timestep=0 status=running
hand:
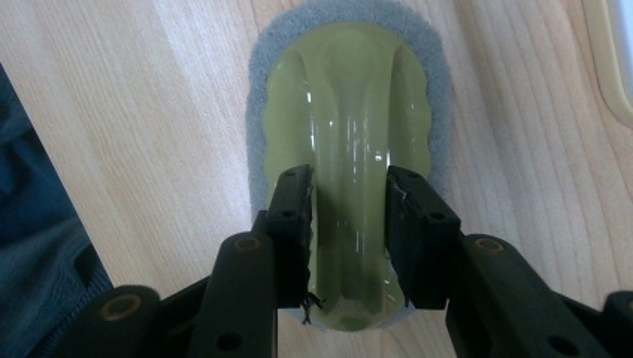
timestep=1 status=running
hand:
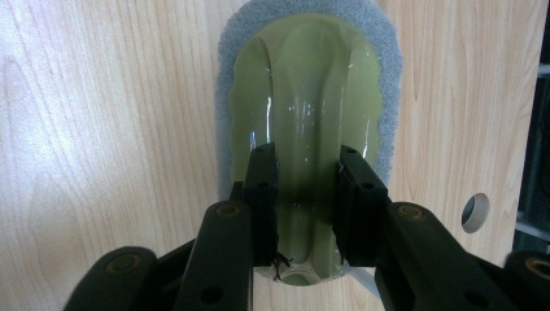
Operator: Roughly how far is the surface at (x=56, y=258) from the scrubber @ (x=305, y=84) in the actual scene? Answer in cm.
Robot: 18.0
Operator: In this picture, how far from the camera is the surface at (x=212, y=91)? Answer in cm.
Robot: 18.3
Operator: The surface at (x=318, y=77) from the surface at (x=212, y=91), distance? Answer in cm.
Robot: 11.1
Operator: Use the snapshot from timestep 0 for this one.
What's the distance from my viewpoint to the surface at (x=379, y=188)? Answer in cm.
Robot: 9.2
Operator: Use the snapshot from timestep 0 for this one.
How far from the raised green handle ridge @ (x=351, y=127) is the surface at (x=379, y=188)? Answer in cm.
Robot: 1.9
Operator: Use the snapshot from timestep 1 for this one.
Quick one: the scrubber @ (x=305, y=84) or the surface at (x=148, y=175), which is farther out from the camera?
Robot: surface at (x=148, y=175)
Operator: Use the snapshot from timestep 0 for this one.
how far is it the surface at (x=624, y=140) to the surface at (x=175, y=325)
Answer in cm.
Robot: 18.7
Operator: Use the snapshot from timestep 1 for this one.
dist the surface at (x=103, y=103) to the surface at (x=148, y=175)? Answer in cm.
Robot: 5.0
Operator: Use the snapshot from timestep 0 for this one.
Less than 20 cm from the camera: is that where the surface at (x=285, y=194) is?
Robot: yes
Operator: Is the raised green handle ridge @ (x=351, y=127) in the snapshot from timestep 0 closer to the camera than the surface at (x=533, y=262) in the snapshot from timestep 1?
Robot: no
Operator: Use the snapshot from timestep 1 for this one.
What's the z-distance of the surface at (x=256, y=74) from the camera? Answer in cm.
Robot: 9.4
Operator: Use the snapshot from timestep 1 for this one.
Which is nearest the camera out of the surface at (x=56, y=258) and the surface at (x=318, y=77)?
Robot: surface at (x=318, y=77)
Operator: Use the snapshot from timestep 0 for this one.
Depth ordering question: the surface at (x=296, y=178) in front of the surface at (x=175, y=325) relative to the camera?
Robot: no
